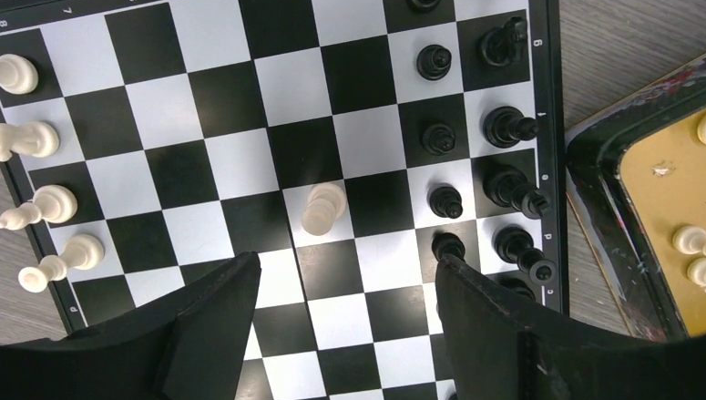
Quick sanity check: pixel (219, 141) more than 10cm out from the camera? yes
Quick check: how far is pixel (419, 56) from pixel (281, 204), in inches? Just about 3.8in.
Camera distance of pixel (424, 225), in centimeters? Around 20.2cm.
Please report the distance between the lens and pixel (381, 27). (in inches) Approximately 7.1in.
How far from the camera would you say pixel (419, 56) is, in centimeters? The camera is 18.0cm from pixel (419, 56).
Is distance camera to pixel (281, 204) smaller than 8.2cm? no
